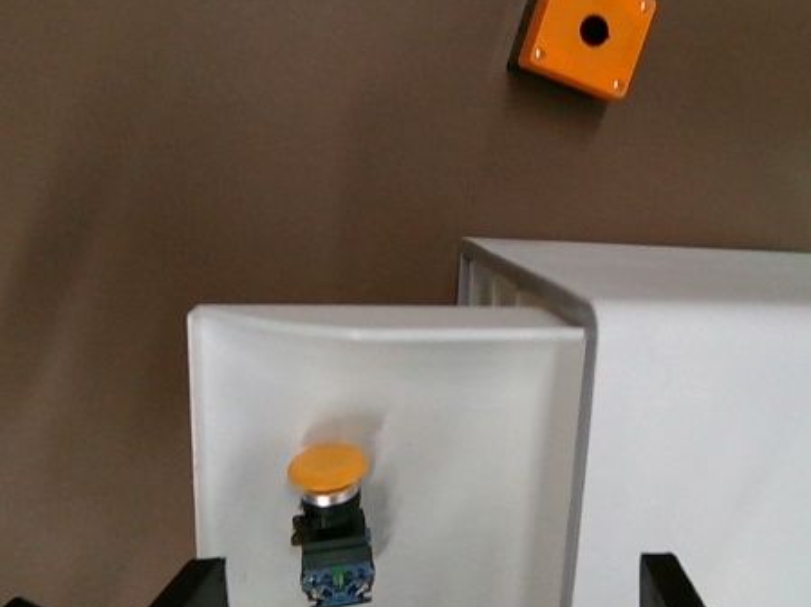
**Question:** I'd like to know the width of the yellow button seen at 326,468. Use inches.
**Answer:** Approximately 1.5 inches.

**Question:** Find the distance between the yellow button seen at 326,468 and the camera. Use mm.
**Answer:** Roughly 333 millimeters.

